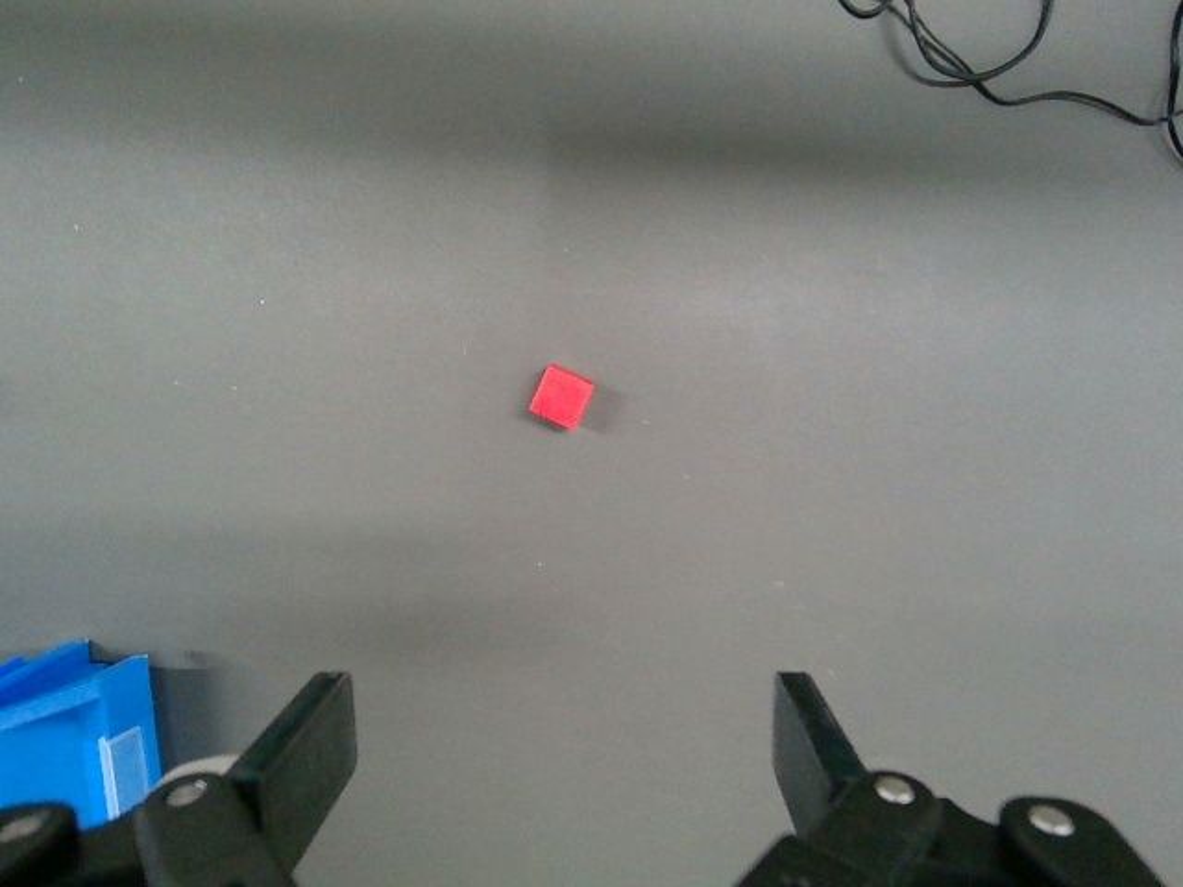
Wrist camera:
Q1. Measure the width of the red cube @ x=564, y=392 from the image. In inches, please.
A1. Around 1.4 inches across.

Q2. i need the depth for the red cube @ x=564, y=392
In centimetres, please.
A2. The depth is 53.0 centimetres.

